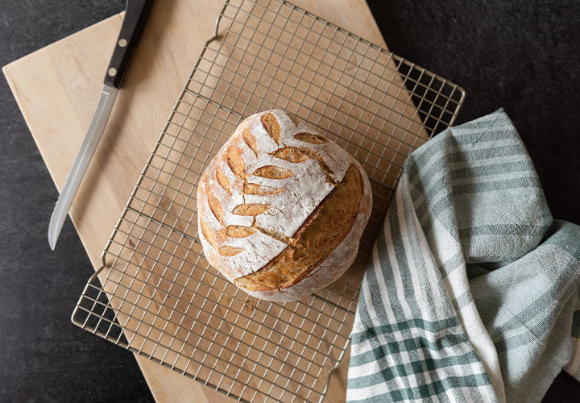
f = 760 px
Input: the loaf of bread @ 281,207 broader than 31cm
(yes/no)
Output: no
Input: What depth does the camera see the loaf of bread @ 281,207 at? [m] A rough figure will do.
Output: about 0.83m
